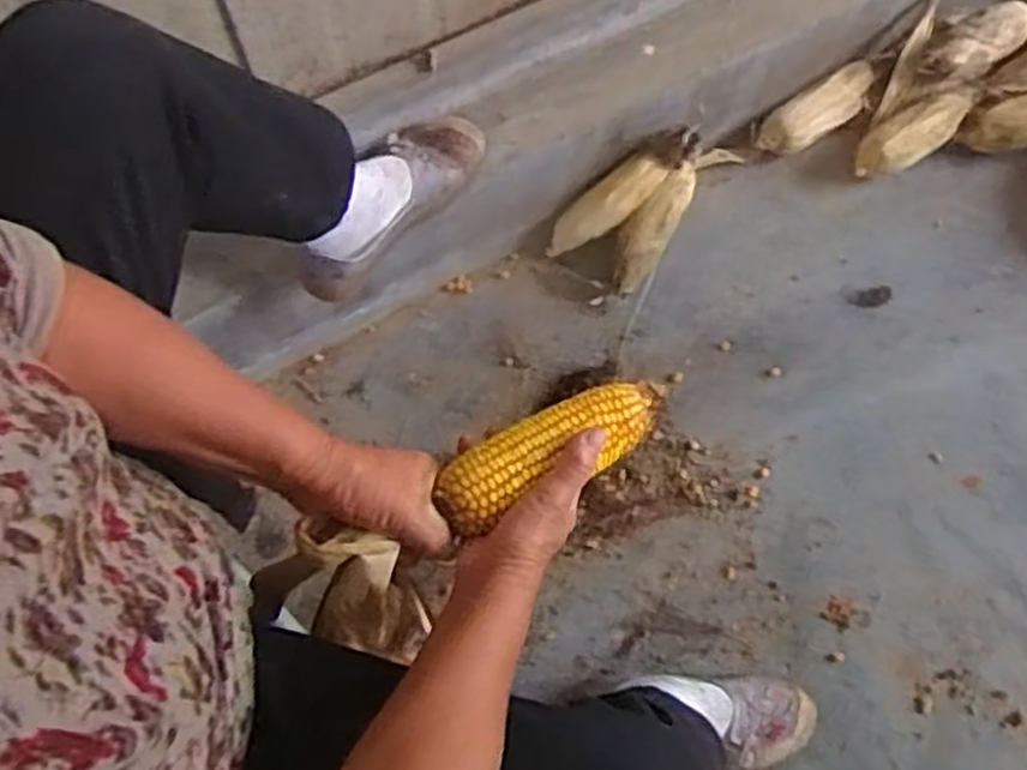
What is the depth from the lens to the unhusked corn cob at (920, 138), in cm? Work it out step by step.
Edges: (853, 168), (974, 99)
Physical size parallel to the image plane: about 17.1 cm
Size in pixels = sqrt((974 - 853)^2 + (168 - 99)^2) = 139 px
Focal length: about 900 px
Depth = focal length * physical size / size in pixels = 900 * 17.1 / 139 = 110.7 cm
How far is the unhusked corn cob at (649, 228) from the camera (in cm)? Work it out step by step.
Edges: (691, 161), (619, 294)
Physical size parallel to the image plane: about 17.9 cm
Size in pixels = sqrt((691 - 619)^2 + (294 - 161)^2) = 151 px
Depth = focal length * physical size / size in pixels = 900 * 17.9 / 151 = 106.7 cm
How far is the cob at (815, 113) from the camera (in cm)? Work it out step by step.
Edges: (755, 147), (874, 71)
Physical size parallel to the image plane: about 17.7 cm
Size in pixels = sqrt((874 - 755)^2 + (147 - 71)^2) = 141 px
Depth = focal length * physical size / size in pixels = 900 * 17.7 / 141 = 113.0 cm
